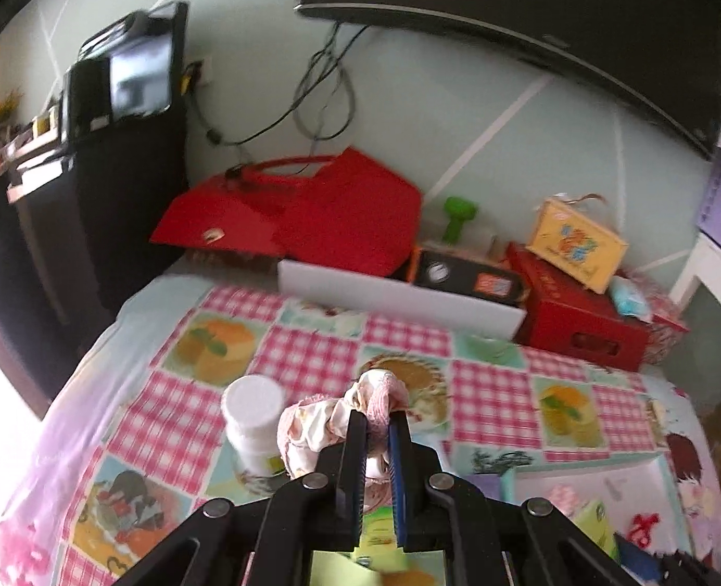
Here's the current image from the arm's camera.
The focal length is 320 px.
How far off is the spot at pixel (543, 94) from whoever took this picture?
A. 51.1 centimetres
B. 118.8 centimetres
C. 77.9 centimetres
A
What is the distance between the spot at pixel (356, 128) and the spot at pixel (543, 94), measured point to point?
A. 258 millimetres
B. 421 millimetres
B
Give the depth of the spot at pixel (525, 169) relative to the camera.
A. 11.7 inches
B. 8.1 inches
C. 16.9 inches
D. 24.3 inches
D
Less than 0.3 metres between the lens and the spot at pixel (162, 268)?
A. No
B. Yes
A
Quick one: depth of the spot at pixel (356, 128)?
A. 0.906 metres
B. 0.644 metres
B
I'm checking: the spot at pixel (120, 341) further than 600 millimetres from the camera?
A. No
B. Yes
A
